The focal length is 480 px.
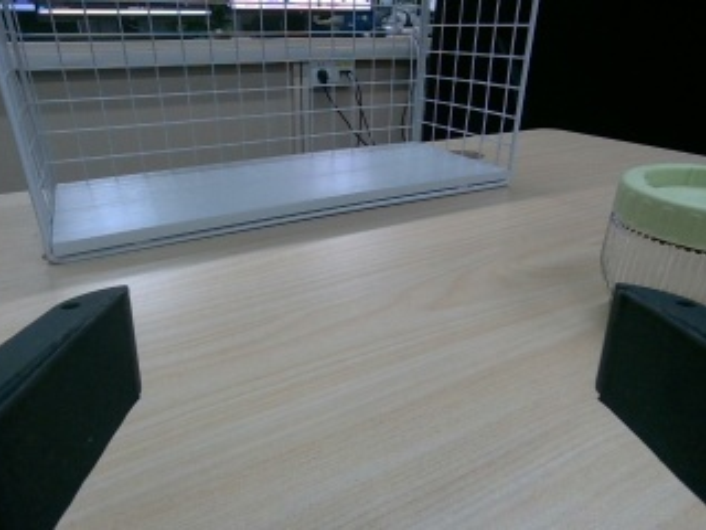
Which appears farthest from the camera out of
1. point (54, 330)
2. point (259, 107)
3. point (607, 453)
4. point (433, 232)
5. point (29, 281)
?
point (259, 107)

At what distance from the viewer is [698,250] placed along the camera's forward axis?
0.199 m

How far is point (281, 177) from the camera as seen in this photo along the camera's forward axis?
44.6 centimetres

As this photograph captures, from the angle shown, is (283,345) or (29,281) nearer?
(283,345)

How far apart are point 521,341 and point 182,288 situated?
188 mm

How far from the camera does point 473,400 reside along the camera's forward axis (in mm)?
198

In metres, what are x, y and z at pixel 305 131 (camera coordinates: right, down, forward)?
(-0.186, -0.519, 1.858)

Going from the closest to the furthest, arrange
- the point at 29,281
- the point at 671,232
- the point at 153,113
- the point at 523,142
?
the point at 671,232 → the point at 29,281 → the point at 523,142 → the point at 153,113

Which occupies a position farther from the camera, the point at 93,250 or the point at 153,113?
the point at 153,113

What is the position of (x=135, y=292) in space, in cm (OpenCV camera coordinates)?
(-12.6, 1.6, 27.1)

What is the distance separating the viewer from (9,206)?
407 millimetres

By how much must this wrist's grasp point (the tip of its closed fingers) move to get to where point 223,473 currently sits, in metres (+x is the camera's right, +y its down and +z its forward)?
(-0.048, 0.064, 0.047)

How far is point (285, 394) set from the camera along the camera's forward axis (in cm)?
19.8

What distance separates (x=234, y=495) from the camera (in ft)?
0.503

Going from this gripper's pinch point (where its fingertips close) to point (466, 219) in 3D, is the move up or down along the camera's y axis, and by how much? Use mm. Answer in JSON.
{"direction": "up", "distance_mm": 44}

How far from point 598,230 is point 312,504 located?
311 mm

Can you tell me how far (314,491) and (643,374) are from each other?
0.110m

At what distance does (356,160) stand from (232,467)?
0.390m

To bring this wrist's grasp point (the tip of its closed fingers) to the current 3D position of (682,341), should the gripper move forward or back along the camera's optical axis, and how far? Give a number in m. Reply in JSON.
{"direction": "back", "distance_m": 0.036}

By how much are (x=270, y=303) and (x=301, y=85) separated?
5.656 ft

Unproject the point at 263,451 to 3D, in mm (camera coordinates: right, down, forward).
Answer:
(-32, 67, 170)

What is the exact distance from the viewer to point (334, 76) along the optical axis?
6.029ft

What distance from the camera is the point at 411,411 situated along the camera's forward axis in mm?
190

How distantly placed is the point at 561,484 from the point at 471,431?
1.33 inches

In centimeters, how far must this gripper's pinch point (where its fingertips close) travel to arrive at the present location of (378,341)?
12.3

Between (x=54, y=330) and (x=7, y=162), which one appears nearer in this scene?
(x=54, y=330)

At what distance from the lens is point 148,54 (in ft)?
4.634
